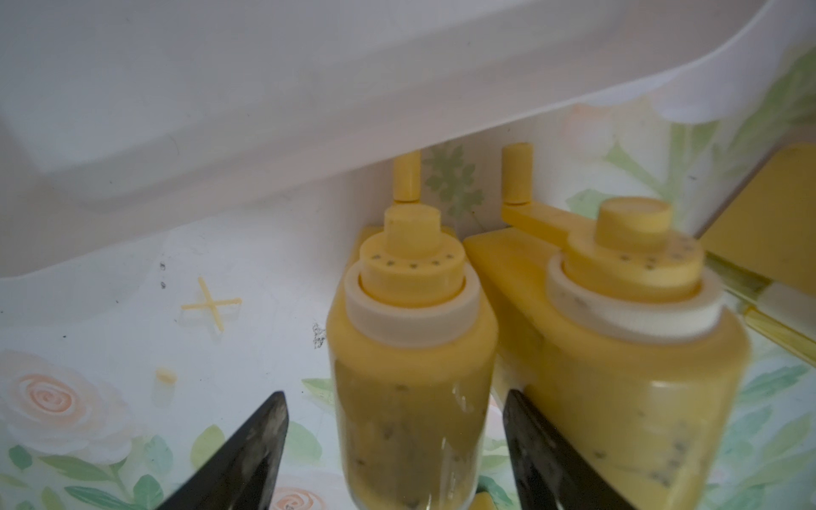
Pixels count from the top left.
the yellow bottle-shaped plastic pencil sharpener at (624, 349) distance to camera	0.060 m
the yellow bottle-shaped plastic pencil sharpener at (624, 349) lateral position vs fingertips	Right 0.047 m
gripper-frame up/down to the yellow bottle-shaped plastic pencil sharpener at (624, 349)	Up 0.043 m
